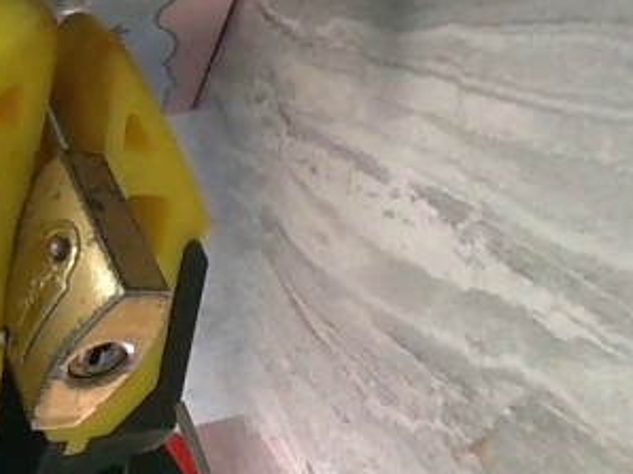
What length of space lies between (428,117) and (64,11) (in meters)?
0.06

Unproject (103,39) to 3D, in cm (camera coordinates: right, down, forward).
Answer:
(-3.0, -2.7, 11.4)

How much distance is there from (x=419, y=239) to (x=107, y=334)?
0.143 feet

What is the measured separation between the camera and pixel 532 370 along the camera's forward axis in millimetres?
95

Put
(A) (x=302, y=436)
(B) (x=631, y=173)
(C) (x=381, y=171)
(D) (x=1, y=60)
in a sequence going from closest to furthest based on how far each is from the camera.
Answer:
1. (B) (x=631, y=173)
2. (D) (x=1, y=60)
3. (C) (x=381, y=171)
4. (A) (x=302, y=436)

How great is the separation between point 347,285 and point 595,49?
0.07 metres

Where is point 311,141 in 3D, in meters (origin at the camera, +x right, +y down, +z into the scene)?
(-0.001, -0.016, 0.145)

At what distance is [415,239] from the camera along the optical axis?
115 mm

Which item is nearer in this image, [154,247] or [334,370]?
[154,247]

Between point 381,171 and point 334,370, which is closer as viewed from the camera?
point 381,171

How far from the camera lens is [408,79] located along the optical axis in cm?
10.9

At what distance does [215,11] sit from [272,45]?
0.074ft

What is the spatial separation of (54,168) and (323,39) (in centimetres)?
4.8

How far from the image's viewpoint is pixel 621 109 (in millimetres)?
75

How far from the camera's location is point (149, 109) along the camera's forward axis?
0.393ft

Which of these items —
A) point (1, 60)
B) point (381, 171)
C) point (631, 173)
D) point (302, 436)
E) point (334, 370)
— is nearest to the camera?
point (631, 173)

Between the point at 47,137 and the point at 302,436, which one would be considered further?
the point at 302,436

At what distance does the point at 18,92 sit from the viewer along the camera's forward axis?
0.10m

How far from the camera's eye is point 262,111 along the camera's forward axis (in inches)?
6.51

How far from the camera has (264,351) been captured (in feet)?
0.65

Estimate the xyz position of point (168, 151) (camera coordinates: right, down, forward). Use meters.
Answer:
(-0.022, -0.013, 0.124)

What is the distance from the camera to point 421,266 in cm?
11.5
